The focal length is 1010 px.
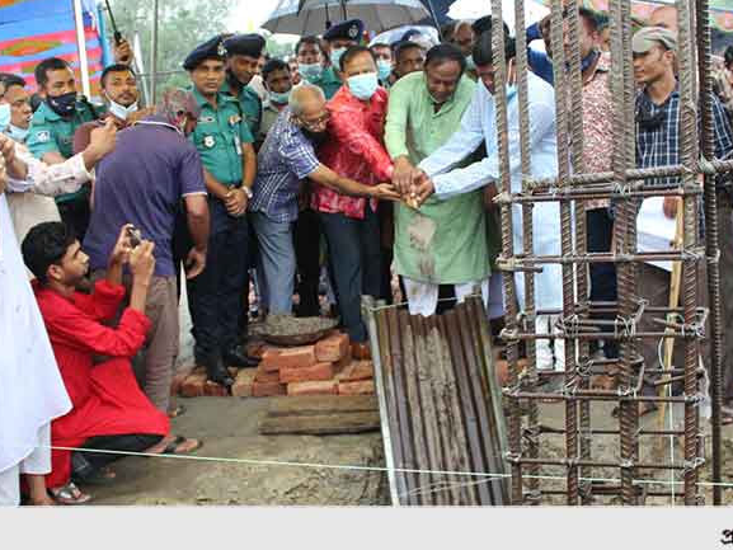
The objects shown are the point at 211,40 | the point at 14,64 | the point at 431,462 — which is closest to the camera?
the point at 431,462

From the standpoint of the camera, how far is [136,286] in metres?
3.99

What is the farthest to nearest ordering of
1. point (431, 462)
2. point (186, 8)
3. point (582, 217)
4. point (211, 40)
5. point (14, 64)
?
point (186, 8)
point (14, 64)
point (211, 40)
point (431, 462)
point (582, 217)

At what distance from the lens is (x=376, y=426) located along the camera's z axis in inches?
180

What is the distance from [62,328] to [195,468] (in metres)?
0.85

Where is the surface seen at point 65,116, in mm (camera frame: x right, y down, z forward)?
(-1462, -771, 4846)

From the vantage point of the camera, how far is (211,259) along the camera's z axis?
202 inches

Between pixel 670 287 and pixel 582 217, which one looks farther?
pixel 670 287

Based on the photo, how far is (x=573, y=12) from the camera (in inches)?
114

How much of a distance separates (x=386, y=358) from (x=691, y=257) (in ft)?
6.77

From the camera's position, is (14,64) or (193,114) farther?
(14,64)

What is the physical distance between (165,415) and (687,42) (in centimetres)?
268

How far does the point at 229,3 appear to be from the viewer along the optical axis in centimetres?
986

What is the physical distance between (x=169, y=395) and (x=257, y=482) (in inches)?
30.5

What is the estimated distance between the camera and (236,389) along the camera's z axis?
16.4 feet

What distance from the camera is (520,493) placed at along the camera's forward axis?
296 centimetres

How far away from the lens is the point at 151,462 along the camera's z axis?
430 centimetres

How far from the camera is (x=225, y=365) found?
17.3 ft

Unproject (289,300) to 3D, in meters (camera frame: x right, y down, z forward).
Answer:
(-0.42, 0.14, 5.44)

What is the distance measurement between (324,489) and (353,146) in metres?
1.72

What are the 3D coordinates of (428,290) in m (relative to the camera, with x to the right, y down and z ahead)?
(0.32, 0.08, 5.12)

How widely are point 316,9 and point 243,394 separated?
11.8ft

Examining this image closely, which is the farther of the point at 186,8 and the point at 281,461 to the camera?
the point at 186,8
